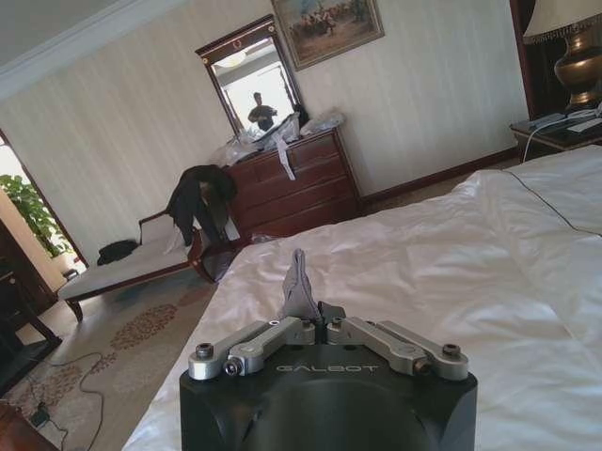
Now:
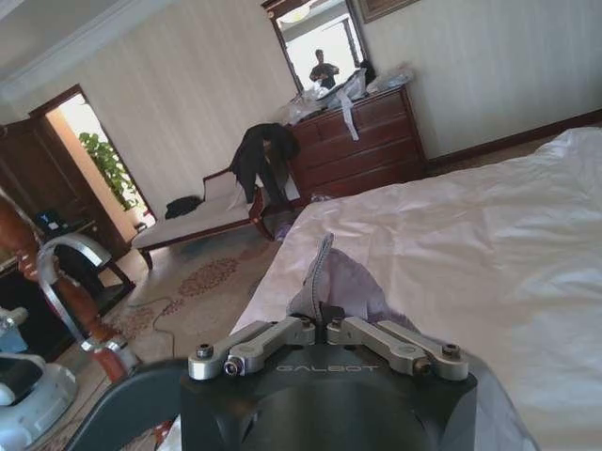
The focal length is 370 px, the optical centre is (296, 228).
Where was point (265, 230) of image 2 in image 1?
[205, 272]
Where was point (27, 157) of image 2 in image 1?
out of view
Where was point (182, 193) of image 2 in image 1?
[117, 237]
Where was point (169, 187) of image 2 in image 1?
[102, 231]
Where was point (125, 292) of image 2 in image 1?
[49, 350]
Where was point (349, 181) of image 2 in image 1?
[288, 220]
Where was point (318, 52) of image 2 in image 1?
[256, 95]
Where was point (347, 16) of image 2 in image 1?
[279, 64]
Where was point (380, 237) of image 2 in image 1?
[312, 279]
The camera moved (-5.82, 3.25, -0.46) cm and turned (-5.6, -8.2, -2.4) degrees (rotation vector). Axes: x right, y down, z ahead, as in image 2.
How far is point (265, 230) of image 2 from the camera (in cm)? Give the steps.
In image 1: (205, 272)
Lens distortion: small
Without the rotation = (205, 272) rotated by (5.6, 8.2, 2.4) degrees = (259, 232)
Shift in x = 259 - 265 = -6 px, too small to triangulate
Depth ≈ 343.0 cm
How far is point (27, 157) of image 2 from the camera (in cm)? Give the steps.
In image 1: out of view, so can't triangulate
Depth ≈ 427.0 cm
